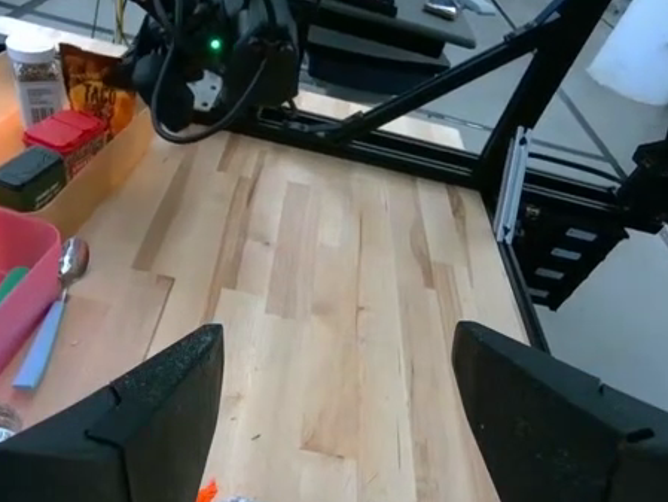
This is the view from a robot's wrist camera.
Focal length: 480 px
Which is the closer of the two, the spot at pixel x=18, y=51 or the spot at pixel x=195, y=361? spot at pixel x=195, y=361
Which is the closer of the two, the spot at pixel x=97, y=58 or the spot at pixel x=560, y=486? spot at pixel x=560, y=486
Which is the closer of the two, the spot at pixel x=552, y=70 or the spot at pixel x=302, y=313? spot at pixel x=302, y=313
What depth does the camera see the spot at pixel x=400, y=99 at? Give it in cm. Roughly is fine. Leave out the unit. 64
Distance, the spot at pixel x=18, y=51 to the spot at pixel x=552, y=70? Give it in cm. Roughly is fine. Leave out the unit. 59
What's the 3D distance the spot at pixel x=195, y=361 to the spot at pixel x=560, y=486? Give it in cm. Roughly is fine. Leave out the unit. 6
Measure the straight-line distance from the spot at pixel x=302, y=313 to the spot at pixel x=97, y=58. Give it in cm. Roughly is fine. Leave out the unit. 34
